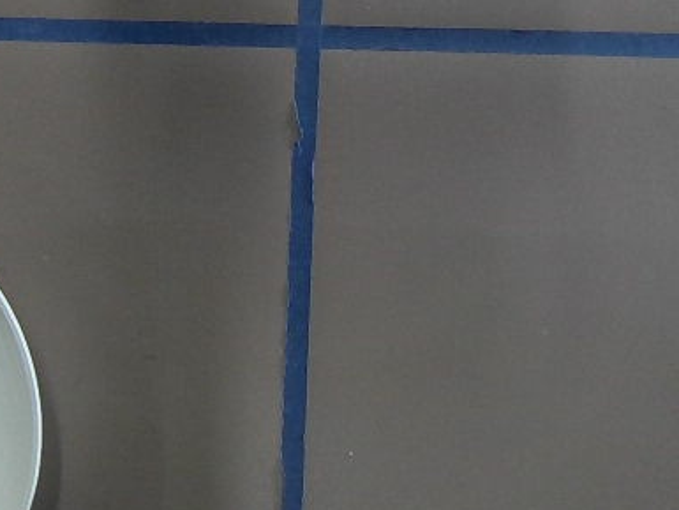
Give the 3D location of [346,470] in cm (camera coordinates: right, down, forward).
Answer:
(0.3, 9.1, 35.5)

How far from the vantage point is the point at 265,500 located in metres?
0.355

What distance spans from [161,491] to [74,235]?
0.382 ft

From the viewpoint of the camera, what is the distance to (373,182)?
348 millimetres

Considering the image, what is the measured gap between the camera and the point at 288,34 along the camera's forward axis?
0.343m

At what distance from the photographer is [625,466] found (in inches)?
14.06

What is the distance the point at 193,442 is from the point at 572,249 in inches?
7.12

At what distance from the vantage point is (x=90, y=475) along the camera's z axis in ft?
1.160

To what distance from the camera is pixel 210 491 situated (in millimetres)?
354

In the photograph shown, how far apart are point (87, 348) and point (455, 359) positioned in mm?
158

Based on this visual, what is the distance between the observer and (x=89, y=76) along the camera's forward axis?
0.342 m

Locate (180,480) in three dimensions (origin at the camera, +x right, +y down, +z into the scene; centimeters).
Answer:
(-6.8, 9.7, 35.4)

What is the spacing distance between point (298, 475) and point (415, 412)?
5.7cm

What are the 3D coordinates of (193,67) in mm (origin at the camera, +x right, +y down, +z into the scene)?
(-63, -80, 343)

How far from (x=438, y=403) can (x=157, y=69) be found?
18.6cm

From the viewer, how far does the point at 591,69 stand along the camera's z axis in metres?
0.347

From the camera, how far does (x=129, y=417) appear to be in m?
0.352

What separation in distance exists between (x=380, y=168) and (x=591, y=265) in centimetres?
9.8
